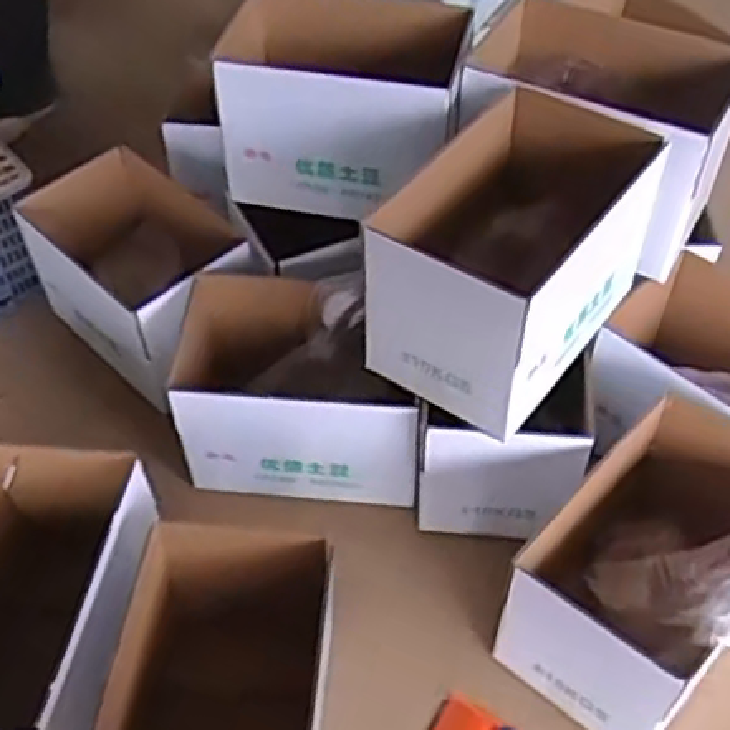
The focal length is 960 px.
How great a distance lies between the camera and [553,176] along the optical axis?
1.492m

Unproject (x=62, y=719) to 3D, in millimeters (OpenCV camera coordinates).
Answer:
(-372, 434, 1169)

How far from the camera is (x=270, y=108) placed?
158.5 centimetres

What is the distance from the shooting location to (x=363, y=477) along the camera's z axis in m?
1.610

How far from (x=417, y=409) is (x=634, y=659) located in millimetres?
455

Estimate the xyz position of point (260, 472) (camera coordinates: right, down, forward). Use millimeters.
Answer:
(-179, 183, 1636)

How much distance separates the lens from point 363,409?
4.758 ft

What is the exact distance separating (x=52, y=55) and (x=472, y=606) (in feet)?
6.353

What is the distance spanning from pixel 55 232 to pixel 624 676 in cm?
131.8

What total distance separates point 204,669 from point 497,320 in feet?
1.998

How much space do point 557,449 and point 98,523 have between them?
712mm

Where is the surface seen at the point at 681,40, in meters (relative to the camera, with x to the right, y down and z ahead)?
(0.522, -0.538, 1.605)

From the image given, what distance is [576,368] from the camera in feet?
4.954

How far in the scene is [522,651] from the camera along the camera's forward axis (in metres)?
1.410

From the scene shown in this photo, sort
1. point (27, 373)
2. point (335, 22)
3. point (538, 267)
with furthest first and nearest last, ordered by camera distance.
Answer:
point (27, 373), point (335, 22), point (538, 267)

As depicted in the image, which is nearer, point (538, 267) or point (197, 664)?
point (197, 664)

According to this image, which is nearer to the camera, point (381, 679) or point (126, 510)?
point (126, 510)

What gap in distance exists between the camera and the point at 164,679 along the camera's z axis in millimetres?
1273

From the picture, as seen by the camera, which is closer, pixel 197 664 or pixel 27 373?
pixel 197 664

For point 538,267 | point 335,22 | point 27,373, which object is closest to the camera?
point 538,267

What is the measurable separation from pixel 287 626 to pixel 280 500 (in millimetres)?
391

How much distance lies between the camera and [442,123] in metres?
1.527

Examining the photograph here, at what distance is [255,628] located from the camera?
51.60 inches
